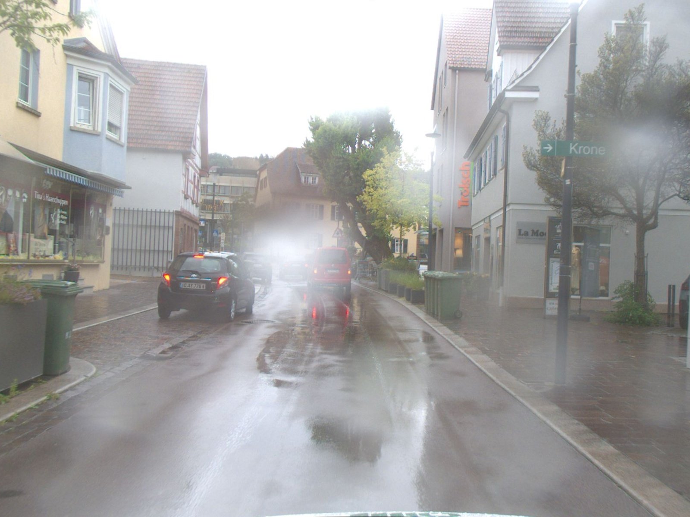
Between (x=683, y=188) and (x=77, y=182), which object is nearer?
(x=683, y=188)

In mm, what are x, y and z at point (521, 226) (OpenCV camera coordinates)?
(5434, -928, 21249)

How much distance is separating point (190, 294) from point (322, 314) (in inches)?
571

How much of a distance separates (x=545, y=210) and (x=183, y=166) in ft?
62.3

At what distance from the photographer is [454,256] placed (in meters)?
38.1

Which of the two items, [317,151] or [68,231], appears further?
[317,151]

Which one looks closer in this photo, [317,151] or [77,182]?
[77,182]

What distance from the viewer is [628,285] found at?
59.9 feet

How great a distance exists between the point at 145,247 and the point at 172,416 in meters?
27.9

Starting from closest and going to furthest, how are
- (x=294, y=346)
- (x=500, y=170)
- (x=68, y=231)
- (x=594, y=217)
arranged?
(x=294, y=346), (x=594, y=217), (x=68, y=231), (x=500, y=170)

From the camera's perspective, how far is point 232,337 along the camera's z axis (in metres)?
12.8

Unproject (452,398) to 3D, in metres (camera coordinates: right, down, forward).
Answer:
(1.16, 1.44, 7.49)

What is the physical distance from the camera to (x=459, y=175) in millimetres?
38111

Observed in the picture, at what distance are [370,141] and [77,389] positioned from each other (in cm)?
3658

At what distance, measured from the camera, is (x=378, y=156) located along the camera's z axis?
37.1 meters

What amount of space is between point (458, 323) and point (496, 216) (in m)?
8.54

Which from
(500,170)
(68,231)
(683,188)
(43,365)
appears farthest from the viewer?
(500,170)

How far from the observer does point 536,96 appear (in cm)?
2080

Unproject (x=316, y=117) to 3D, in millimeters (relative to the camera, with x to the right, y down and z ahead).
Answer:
(-1606, -7624, 39631)

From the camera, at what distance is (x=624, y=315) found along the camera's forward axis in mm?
17844

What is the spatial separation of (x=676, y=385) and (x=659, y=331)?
8.25 m

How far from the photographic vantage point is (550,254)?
18.0m

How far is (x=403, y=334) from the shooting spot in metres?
13.9
